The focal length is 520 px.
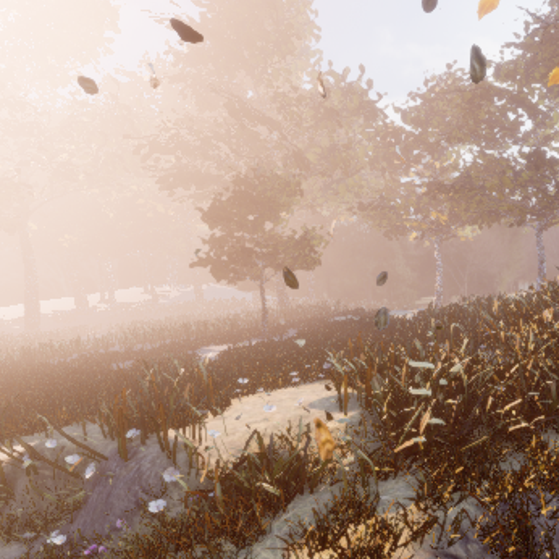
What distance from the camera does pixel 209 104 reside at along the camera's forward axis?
4629 cm

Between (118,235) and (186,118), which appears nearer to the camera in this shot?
(186,118)

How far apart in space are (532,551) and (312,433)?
16.7 ft

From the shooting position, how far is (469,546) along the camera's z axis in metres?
6.18

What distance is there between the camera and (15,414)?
47.6 feet

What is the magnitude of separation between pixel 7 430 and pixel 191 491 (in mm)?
7028

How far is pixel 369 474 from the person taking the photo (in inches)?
336

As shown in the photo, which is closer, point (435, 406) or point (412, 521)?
point (412, 521)

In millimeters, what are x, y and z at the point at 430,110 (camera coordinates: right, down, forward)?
(13892, -15065, 46368)

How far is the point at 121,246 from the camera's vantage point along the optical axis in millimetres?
78267

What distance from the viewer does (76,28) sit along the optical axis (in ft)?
189

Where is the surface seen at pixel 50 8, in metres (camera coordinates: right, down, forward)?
(-20.67, -25.15, 56.31)

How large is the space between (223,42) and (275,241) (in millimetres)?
21168

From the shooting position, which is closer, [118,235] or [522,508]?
[522,508]

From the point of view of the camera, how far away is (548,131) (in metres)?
39.3

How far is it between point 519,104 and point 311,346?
2388cm

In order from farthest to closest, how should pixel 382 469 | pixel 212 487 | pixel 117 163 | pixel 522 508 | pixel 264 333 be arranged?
pixel 117 163, pixel 264 333, pixel 212 487, pixel 382 469, pixel 522 508

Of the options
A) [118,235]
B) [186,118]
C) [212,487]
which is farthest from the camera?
[118,235]

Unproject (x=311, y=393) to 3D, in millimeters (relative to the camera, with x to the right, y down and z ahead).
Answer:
(851, 2866, 12693)

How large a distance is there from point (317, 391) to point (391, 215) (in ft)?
121

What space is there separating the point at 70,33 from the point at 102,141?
12.4 metres

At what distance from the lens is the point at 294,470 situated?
26.5ft

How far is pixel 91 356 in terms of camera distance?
2786cm
